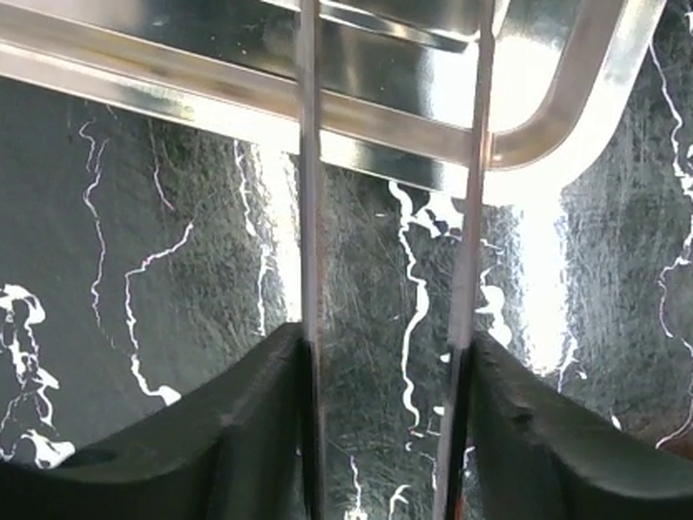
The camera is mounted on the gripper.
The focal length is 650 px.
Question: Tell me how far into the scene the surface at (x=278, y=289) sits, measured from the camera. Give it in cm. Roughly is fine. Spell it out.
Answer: twenty-three centimetres

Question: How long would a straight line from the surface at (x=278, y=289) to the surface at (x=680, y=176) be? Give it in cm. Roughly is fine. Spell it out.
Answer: fourteen centimetres

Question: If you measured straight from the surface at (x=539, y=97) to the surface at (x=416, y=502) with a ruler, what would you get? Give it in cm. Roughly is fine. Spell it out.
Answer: seventeen centimetres

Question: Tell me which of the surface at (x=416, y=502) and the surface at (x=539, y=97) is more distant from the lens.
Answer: the surface at (x=416, y=502)

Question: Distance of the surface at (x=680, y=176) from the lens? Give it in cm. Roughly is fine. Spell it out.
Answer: twenty centimetres

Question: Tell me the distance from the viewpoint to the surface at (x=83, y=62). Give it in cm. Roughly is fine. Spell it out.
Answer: twenty centimetres

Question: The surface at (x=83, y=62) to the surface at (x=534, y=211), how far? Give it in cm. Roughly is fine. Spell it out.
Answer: fifteen centimetres

